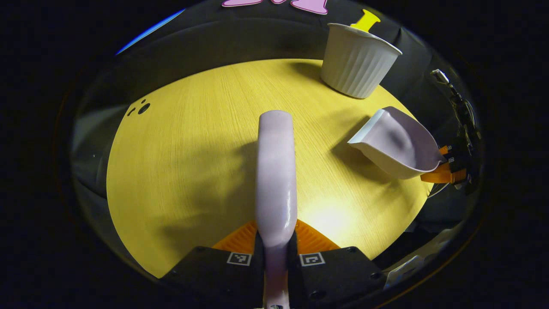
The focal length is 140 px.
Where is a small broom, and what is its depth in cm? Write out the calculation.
Location: (276, 172)
Edge pixels: (254, 209), (297, 209)
Span in pixels = 297 - 254 = 43 px
Real span ~ 3.9 cm
Distance from the camera = focal length * real span / span in pixels = 140 * 3.9 / 43 = 12.7 cm
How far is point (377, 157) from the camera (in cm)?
16.8
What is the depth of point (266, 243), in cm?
10.2
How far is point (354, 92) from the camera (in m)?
0.289
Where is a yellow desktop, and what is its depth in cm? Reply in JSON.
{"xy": [192, 141], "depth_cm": 22.2}
